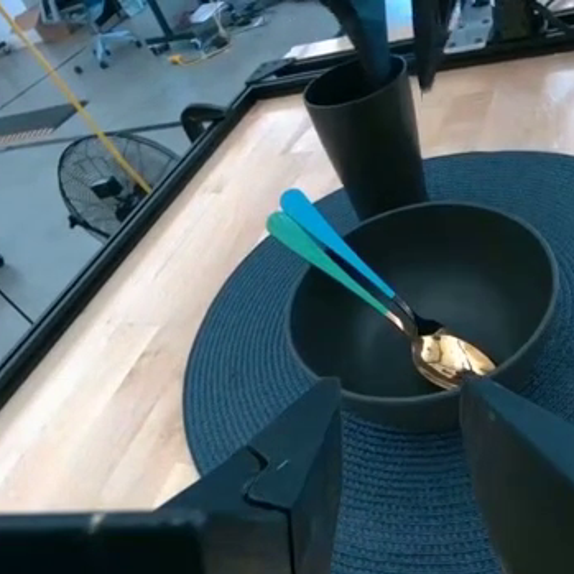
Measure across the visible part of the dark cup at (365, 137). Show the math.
True size ≈ 6.8 cm
Opposite edges: (327, 149), (415, 123)
Size in pixels = √((415 - 327)² + (149 - 123)²) = 92 px
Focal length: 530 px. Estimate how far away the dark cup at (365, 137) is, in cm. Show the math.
Distance = focal length · true size / size in pixels = 530 · 6.8 / 92 = 39.2 cm
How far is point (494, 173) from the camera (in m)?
0.465
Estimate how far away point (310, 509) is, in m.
0.069
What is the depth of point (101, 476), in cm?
36.3
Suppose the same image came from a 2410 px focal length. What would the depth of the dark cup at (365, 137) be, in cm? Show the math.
Distance = focal length · true size / size in pixels = 2410 · 6.8 / 92 = 178.1 cm
